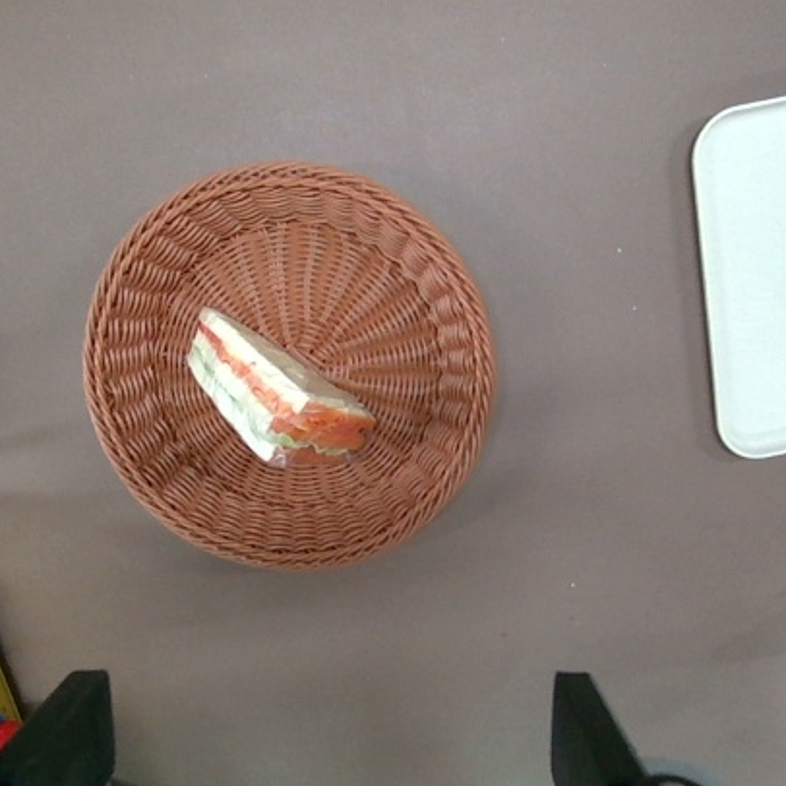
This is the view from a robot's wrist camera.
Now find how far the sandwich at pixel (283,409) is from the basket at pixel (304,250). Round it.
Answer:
15 cm
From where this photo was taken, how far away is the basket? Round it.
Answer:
56 cm
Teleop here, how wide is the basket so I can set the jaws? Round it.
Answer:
29 cm
